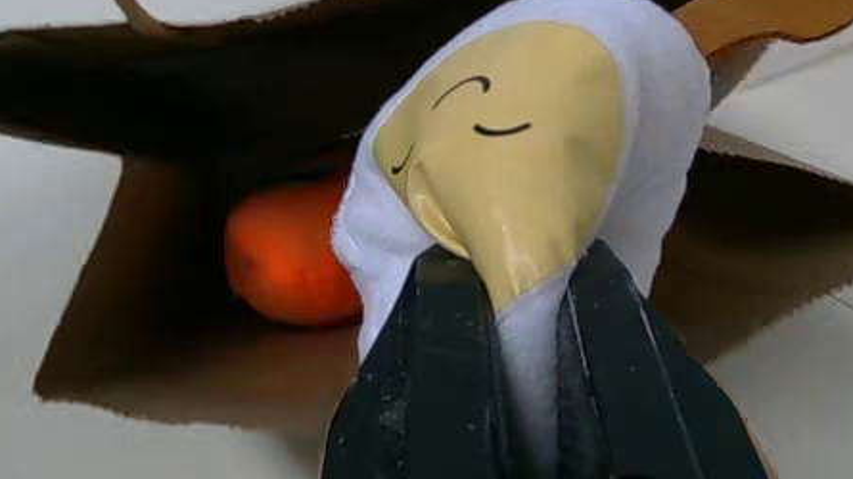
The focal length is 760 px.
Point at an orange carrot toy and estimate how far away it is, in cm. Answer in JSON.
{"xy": [286, 257], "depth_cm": 22.2}
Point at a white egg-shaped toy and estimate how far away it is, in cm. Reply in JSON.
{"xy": [528, 163], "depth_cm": 8.0}
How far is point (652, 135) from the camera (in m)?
0.092
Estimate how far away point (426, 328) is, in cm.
6.9
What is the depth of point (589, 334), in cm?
6.8
